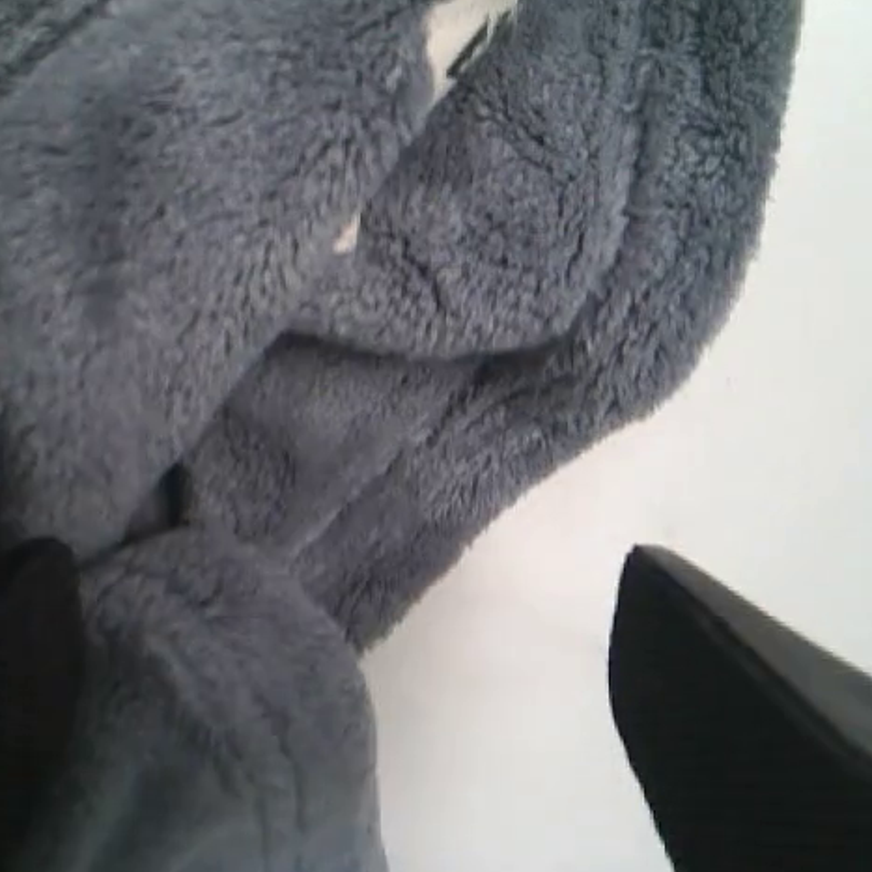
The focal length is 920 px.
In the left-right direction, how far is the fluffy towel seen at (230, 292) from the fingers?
1.5 centimetres to the left
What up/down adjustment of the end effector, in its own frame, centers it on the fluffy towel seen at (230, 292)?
4.4 centimetres up
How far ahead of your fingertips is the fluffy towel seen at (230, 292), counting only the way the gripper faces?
2.1 centimetres
